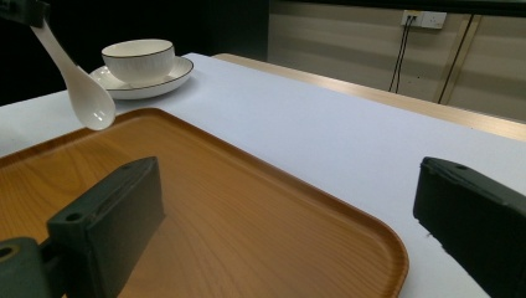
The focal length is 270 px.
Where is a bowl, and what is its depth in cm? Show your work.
Location: (139, 58)
Endpoints: (106, 64), (174, 60)
Apparent span = sqrt((174 - 106)^2 + (64 - 60)^2) = 68 px
Actual span: about 10.2 cm
Distance = focal length * actual span / apparent span = 270 * 10.2 / 68 = 40.5 cm
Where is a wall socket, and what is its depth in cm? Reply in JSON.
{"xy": [429, 20], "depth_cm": 113.9}
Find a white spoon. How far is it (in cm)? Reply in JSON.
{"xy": [92, 102], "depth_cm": 28.2}
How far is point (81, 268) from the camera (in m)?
0.057
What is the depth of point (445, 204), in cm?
7.6
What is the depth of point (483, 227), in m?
0.065
